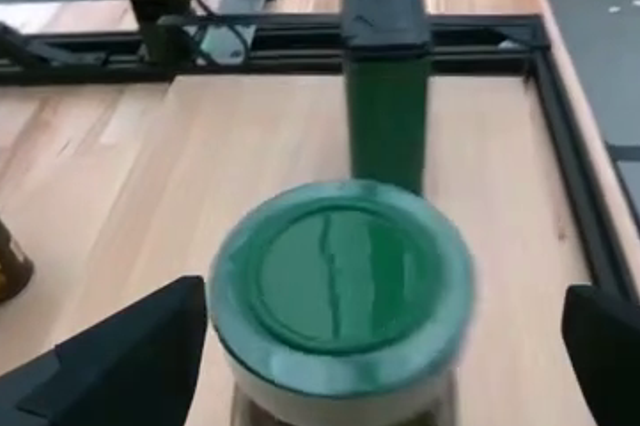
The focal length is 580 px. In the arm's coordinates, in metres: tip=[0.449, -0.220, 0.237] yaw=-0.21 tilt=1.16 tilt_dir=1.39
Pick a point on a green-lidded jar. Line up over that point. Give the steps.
Green-lidded jar: at (341, 277)
Where the gripper would land: (388, 307)
Gap right in the picture ≈ -0.008 m
Gap up in the picture ≈ -0.006 m (as if seen from straight overhead; perspective puts the point's pixel above the landing spot)
Picture right, in the arm's axes = (cos(yaw), sin(yaw)) = (cos(-0.21), sin(-0.21)) = (0.978, -0.208)
Picture up, in the arm's axes = (-sin(yaw), cos(yaw)) = (0.208, 0.978)
Move = gap right × picture right + gap up × picture up = -0.008 × (0.978, -0.208) + (-0.006) × (0.208, 0.978) = (-0.009, -0.004) m
Target = tip + move = (0.449, -0.220) + (-0.009, -0.004) = (0.440, -0.224) m
Distance to move = √((-0.009)² + (-0.004)²) = 0.010 m
Lined up to begin with (within 0.02 m)? 0.010 < 0.02, so yes
